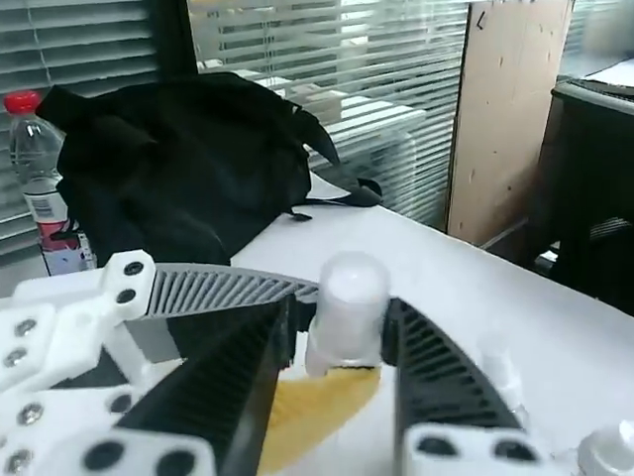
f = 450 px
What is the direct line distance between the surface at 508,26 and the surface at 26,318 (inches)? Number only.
44.4
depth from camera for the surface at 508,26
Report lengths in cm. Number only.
100.4
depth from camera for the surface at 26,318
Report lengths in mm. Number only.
126
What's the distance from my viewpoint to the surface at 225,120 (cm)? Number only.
61.7
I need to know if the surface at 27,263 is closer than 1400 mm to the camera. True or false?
true
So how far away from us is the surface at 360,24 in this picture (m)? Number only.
0.929
